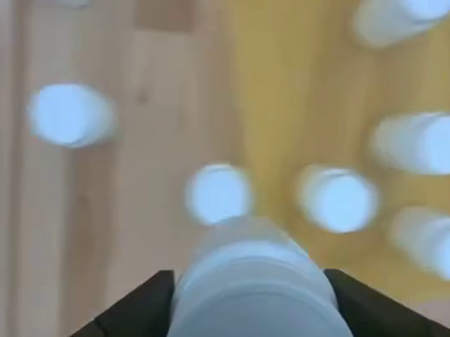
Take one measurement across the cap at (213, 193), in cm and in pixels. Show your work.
True size ≈ 3.9 cm
Endpoints: (187, 202), (248, 183)
Apparent size = √((248 - 187)² + (202 - 183)²) = 64 px
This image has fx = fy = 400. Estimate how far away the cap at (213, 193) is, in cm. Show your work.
Depth = focal length · true size / apparent size = 400 · 3.9 / 64 = 24.4 cm
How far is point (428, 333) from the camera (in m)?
0.068
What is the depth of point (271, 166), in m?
0.313
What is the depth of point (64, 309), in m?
0.336
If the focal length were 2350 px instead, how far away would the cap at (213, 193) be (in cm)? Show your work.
Depth = focal length · true size / apparent size = 2350 · 3.9 / 64 = 143.2 cm
